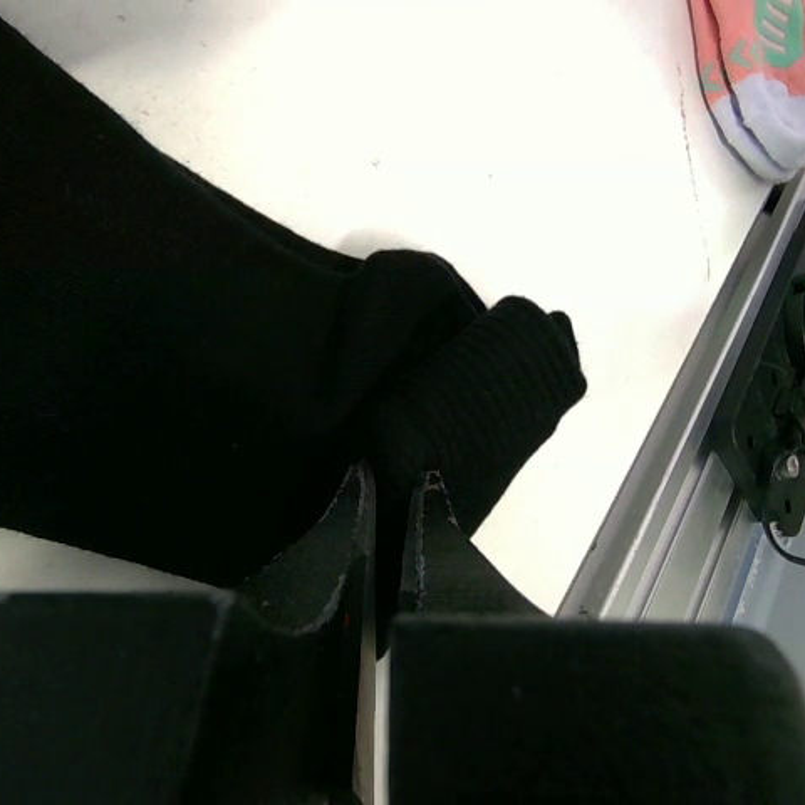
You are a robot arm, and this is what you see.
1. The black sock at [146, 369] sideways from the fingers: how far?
Left by 2in
